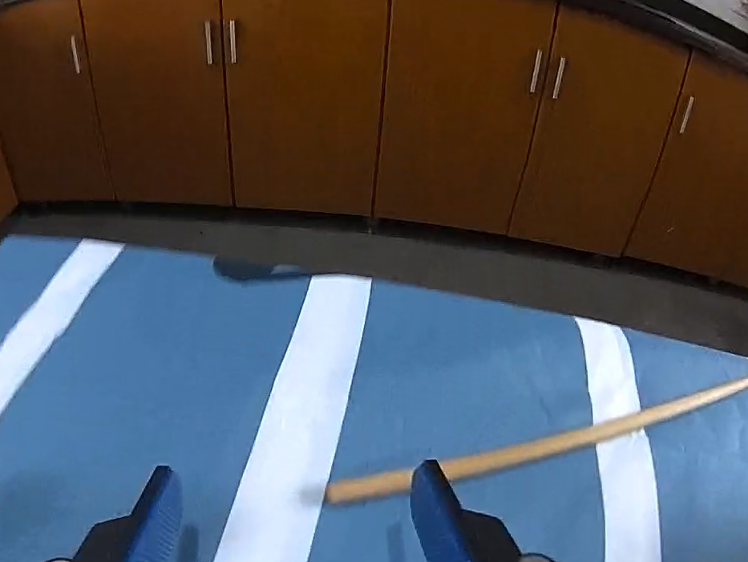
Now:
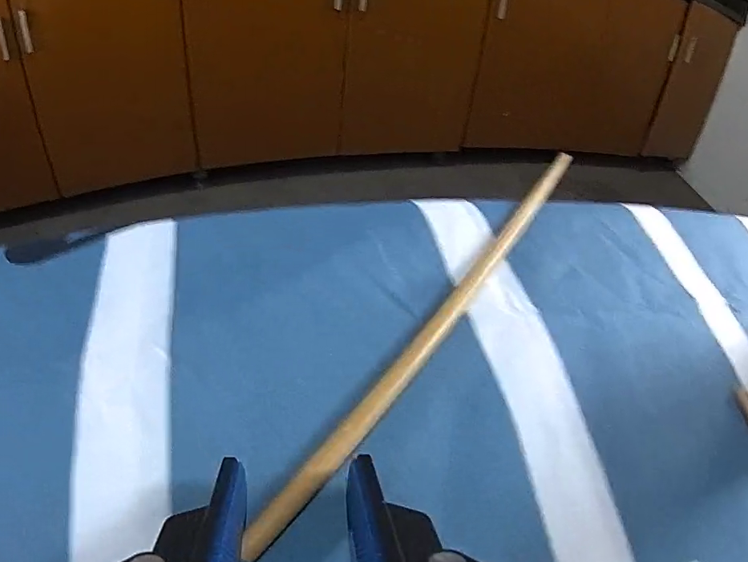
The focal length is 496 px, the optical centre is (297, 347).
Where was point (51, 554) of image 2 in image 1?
[205, 528]
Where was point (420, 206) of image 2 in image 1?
[579, 324]
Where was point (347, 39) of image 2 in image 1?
[535, 124]
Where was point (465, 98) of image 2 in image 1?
[634, 206]
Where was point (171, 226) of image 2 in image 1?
[369, 286]
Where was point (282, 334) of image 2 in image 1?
[443, 405]
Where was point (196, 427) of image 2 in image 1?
[356, 462]
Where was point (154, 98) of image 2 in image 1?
[343, 137]
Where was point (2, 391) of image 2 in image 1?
[193, 384]
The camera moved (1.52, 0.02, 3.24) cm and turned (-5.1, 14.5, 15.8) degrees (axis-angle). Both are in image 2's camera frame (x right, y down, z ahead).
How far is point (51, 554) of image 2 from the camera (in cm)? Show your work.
In image 1: (205, 528)
Lens distortion: too large to triangulate
Depth by eye ~ 11.7 cm
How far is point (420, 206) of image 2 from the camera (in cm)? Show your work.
In image 1: (579, 324)
Lens distortion: too large to triangulate
Depth by eye ~ 21.1 cm
